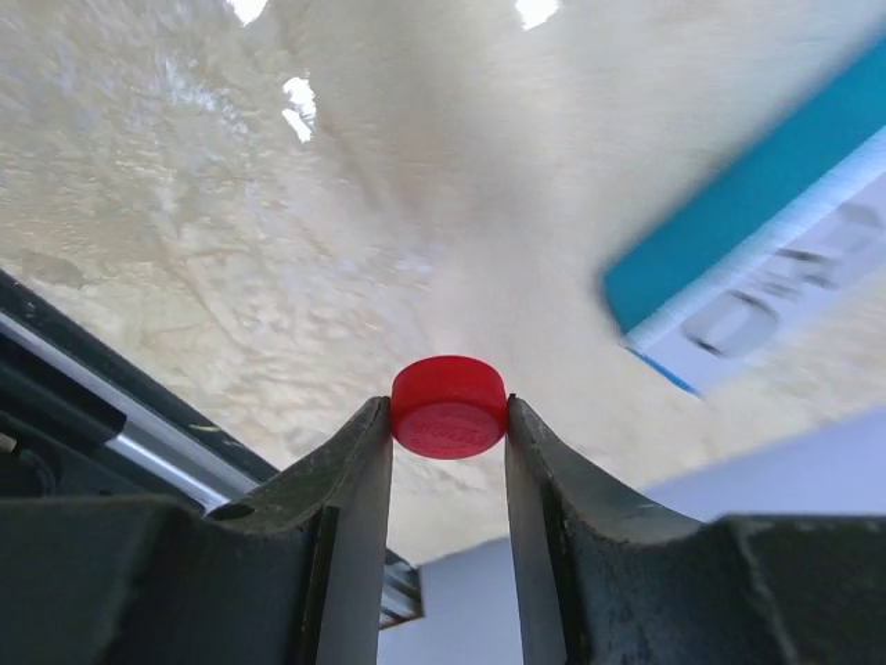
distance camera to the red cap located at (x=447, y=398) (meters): 0.131
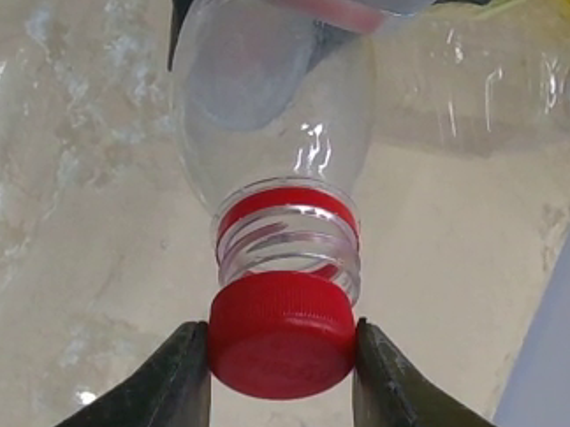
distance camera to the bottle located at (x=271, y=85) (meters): 0.159
